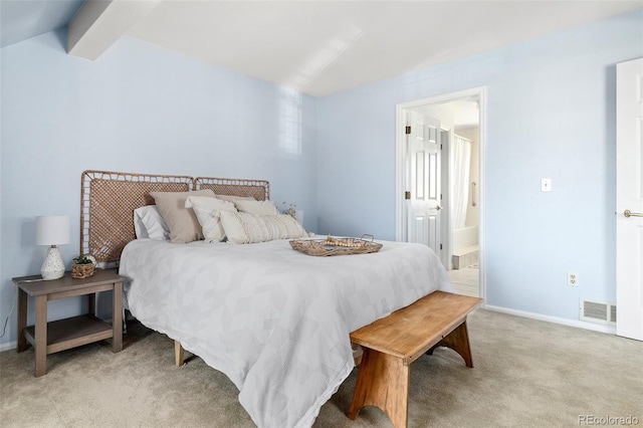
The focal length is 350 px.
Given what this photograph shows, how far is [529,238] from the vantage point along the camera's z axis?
3.11 meters

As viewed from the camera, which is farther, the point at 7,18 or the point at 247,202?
the point at 247,202

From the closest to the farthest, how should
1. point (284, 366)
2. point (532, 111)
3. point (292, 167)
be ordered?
1. point (284, 366)
2. point (532, 111)
3. point (292, 167)

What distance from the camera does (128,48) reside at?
294cm

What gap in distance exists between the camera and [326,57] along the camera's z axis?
344 cm

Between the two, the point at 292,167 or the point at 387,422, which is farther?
the point at 292,167

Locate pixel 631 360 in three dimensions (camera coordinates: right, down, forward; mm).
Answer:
(1960, 925, 2229)

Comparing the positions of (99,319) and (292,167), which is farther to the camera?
(292,167)

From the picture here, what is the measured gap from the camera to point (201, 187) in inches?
135

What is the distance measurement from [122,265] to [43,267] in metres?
0.48

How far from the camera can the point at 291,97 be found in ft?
14.3

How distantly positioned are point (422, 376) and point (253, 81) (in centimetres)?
334

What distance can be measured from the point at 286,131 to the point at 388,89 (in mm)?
1287

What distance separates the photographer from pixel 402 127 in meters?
3.95

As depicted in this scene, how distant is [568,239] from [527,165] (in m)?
0.70

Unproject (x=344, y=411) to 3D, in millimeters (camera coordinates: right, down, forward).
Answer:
(107, 934, 1667)

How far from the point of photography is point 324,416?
1627 millimetres

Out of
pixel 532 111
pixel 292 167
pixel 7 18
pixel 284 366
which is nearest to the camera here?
pixel 284 366

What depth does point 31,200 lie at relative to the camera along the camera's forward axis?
8.13 feet

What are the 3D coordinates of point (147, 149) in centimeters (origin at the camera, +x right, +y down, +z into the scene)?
(-153, -57, 308)

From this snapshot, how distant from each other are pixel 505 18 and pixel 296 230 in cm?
234

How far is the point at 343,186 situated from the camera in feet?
14.7

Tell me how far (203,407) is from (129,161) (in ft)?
7.06
